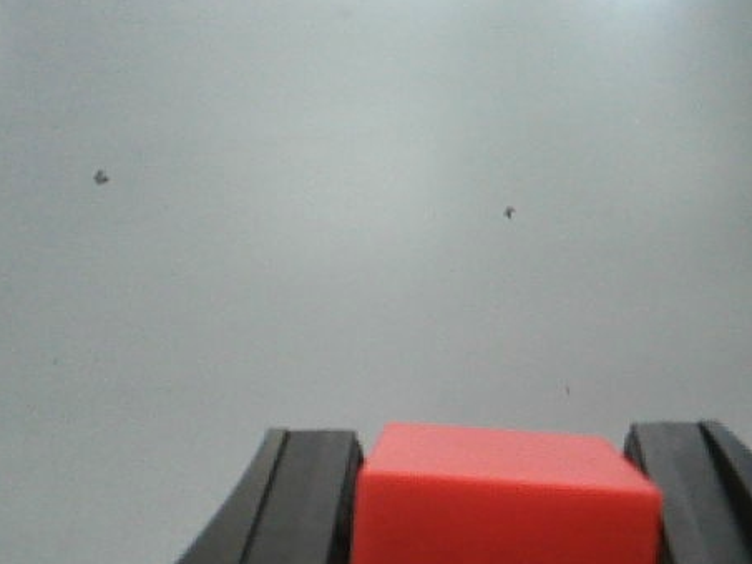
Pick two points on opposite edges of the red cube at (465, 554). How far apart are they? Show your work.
Physical size ≈ 3.0 cm
Edges: (352, 554), (658, 554)
Size in the image = 658 − 352 = 306 px
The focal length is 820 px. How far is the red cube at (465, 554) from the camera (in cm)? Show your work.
Distance from the camera = focal length × physical size ÷ size in the image = 820 × 3.0 ÷ 306 = 8.0 cm
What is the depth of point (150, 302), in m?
1.28
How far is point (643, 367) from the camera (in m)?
1.19
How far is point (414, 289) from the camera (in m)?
1.26
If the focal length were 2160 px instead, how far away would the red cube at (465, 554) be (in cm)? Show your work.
Distance from the camera = focal length × physical size ÷ size in the image = 2160 × 3.0 ÷ 306 = 21.2 cm
